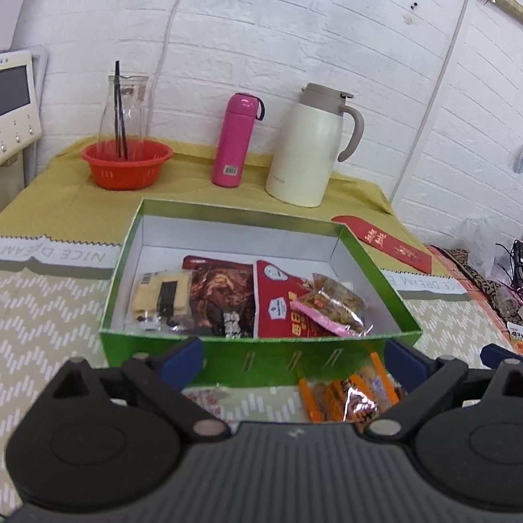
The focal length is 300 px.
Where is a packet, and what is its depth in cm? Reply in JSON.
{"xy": [332, 305], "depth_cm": 28.4}
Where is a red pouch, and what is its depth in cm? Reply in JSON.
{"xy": [276, 287], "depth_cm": 31.8}
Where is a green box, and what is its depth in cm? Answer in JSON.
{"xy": [167, 231], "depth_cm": 35.2}
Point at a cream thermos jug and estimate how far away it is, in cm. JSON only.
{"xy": [301, 169], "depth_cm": 58.8}
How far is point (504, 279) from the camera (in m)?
0.858
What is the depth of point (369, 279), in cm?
35.8
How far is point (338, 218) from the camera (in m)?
0.626
